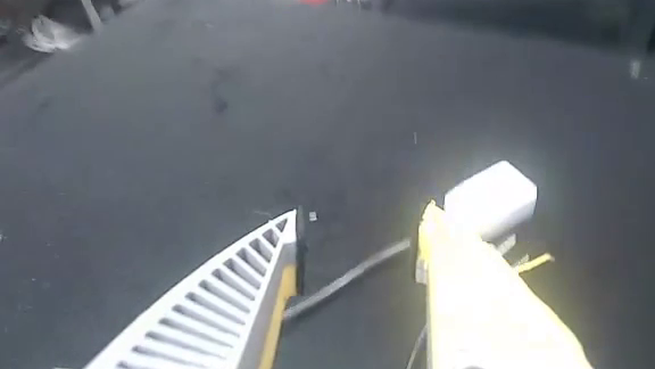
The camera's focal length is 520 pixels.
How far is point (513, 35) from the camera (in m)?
0.43
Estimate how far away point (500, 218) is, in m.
0.28
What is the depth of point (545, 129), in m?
0.35
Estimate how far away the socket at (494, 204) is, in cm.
28.4
